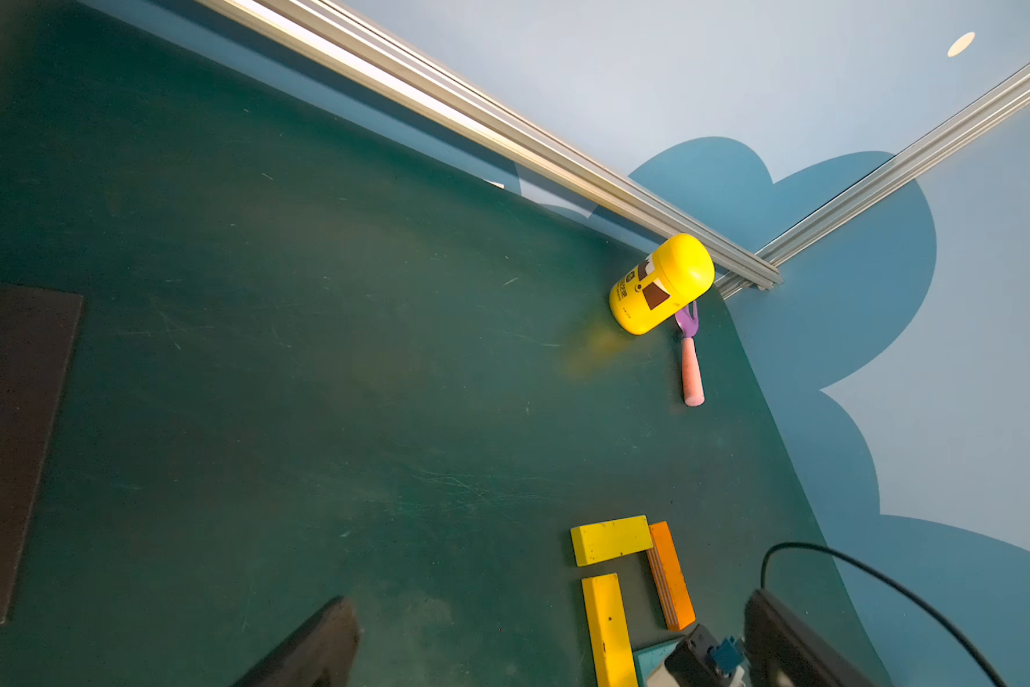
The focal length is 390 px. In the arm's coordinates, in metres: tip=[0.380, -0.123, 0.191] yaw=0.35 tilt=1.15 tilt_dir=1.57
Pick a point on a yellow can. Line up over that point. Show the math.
Yellow can: at (671, 279)
Where the gripper would land: (357, 614)
Error right in the picture ≈ 0.229 m
Error up in the picture ≈ 0.297 m
Picture right, in the arm's axes = (cos(yaw), sin(yaw)) = (cos(0.35), sin(0.35)) = (0.939, 0.343)
Picture up, in the arm's axes = (-sin(yaw), cos(yaw)) = (-0.343, 0.939)
Move = error right × picture right + error up × picture up = 0.229 × (0.939, 0.343) + 0.297 × (-0.343, 0.939) = (0.113, 0.357) m
Target = tip + move = (0.380, -0.123) + (0.113, 0.357) = (0.493, 0.234) m
Length of the move = √(0.113² + 0.357²) = 0.374 m
Lined up before the move (within 0.02 m)? 0.374 ≥ 0.02, so no
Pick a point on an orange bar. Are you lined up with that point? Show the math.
Orange bar: at (675, 599)
Where the gripper would land: (357, 614)
Error right in the picture ≈ 0.266 m
Error up in the picture ≈ 0.016 m
Picture right, in the arm's axes = (cos(yaw), sin(yaw)) = (cos(0.35), sin(0.35)) = (0.939, 0.343)
Picture up, in the arm's axes = (-sin(yaw), cos(yaw)) = (-0.343, 0.939)
Move = error right × picture right + error up × picture up = 0.266 × (0.939, 0.343) + 0.016 × (-0.343, 0.939) = (0.244, 0.106) m
Target = tip + move = (0.380, -0.123) + (0.244, 0.106) = (0.624, -0.017) m
Length of the move = √(0.244² + 0.106²) = 0.266 m
Lined up (within 0.02 m)? 0.266 ≥ 0.02, so no
